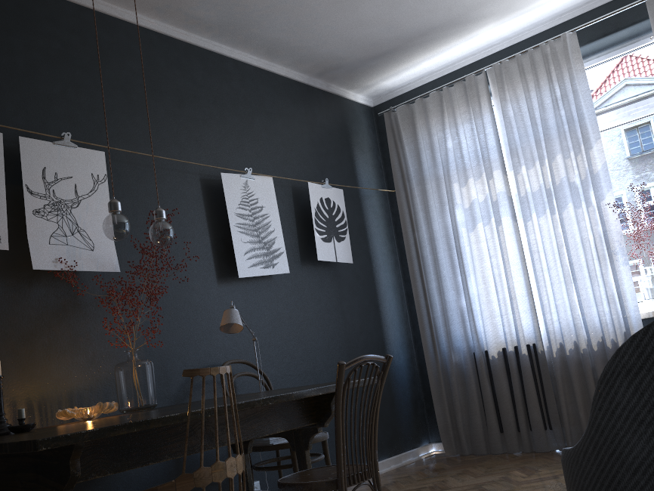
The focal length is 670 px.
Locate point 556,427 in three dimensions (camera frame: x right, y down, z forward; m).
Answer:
(1.56, 1.24, 4.56)

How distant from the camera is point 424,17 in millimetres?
4571

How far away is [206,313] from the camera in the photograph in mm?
3872

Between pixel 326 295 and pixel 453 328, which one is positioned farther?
pixel 453 328

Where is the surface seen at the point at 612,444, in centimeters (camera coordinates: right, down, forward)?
(46, 32, 109)

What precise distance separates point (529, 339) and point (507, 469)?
0.97 m

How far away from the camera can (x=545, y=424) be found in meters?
4.64

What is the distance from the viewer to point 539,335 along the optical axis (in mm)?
4640

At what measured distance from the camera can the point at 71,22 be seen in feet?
11.9

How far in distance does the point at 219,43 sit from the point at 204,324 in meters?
1.90

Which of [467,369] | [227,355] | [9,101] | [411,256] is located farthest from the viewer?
[411,256]

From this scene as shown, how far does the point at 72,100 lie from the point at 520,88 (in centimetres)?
305

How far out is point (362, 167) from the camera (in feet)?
18.1

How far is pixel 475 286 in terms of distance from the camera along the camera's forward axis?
198 inches

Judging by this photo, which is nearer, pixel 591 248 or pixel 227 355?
pixel 227 355

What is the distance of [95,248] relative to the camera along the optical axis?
10.8 feet

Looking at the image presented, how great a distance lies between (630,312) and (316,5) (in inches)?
109

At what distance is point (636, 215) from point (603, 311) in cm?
65

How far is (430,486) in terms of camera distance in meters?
4.03

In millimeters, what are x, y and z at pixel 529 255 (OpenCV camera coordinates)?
(1418, 72, 4733)

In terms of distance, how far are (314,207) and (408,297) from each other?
4.34ft

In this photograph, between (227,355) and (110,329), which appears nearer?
(110,329)

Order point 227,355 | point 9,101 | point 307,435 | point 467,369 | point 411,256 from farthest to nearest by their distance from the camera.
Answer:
point 411,256
point 467,369
point 227,355
point 9,101
point 307,435
